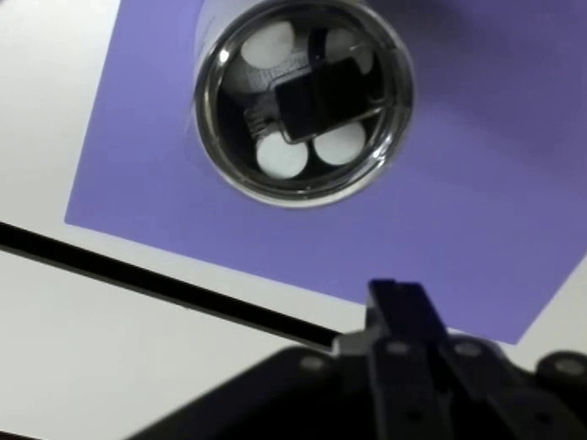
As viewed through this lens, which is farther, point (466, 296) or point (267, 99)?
point (466, 296)

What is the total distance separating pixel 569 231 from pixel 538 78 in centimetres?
11.4

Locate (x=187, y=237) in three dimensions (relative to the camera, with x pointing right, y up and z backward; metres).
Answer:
(-0.064, -0.011, -0.374)

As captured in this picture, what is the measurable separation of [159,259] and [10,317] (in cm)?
10.4

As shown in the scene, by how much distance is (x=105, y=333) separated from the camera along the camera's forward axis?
1.327 feet

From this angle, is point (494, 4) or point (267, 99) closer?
point (267, 99)

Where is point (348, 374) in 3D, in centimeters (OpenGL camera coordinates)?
(1.1, -3.2, -12.6)

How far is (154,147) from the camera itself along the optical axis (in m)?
0.342

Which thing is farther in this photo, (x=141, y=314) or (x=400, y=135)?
(x=141, y=314)

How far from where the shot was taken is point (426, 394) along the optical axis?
0.337 ft

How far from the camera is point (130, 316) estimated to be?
0.399m

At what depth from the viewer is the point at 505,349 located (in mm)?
457

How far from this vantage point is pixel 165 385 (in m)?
0.435

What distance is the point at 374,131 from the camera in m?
0.247

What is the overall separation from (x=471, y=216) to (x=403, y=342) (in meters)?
0.277

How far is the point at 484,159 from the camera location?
37.0 cm

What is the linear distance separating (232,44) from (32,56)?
140 mm
